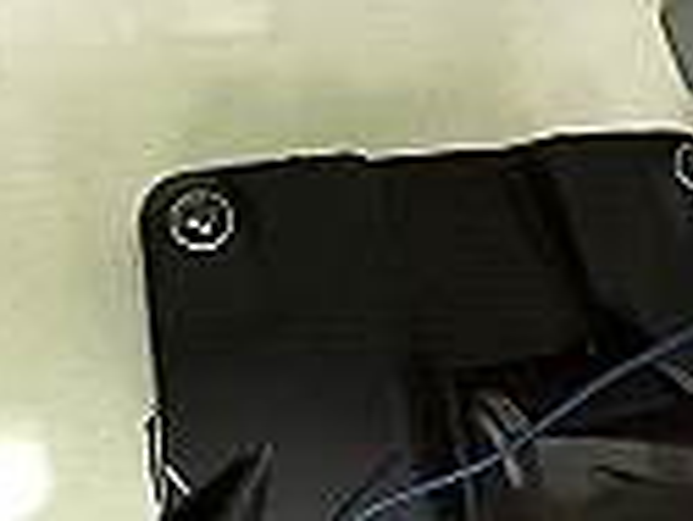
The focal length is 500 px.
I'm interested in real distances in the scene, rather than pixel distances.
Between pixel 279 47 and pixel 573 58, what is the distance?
0.548m

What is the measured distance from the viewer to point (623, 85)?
95.8 centimetres

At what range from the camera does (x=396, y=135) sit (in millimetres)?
829

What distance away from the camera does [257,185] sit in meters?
0.459

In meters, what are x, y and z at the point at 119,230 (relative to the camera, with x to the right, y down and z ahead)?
(-0.317, -0.042, 0.701)

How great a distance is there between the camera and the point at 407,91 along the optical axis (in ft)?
2.789

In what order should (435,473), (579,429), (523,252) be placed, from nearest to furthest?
(579,429), (435,473), (523,252)

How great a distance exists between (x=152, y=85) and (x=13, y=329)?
1.289ft

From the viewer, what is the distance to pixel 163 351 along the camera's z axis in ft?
1.352

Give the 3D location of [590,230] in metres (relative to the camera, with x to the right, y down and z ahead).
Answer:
(0.248, -0.031, 0.514)

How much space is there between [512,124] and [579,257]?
450 millimetres

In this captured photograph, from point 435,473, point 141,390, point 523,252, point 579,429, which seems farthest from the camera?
point 141,390

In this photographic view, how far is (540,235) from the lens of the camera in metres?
0.540

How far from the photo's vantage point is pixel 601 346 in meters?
0.489

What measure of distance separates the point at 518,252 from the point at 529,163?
0.102 meters

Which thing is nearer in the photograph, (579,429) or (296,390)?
(579,429)

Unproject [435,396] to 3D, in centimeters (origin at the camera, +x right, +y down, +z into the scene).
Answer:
(7.4, 11.3, 41.9)

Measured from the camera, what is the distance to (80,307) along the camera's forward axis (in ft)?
2.203

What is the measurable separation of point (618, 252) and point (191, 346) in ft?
1.387

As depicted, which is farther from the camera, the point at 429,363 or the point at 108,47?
the point at 108,47

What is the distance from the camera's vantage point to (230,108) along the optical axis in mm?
773

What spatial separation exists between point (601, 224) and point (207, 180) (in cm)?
39.4

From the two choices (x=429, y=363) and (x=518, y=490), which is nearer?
(x=518, y=490)
